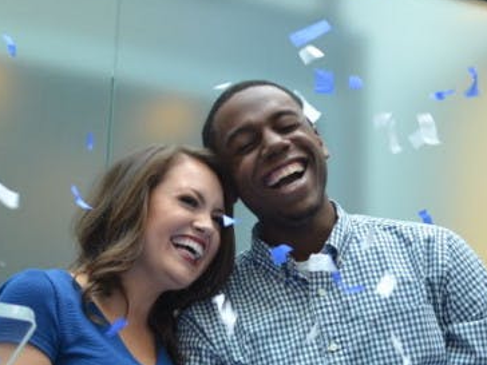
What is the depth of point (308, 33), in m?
4.051
